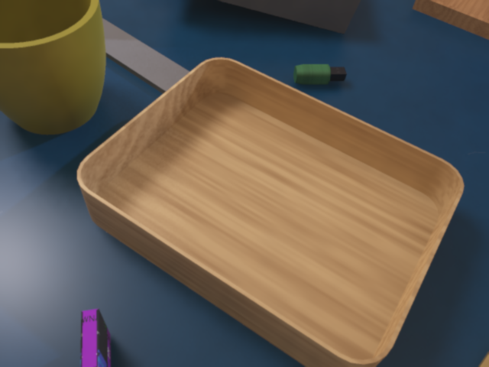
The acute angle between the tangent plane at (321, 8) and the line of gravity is 0 degrees.
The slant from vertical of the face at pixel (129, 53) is 90 degrees.
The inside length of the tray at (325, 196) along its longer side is 7 inches.
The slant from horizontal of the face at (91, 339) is 0 degrees.
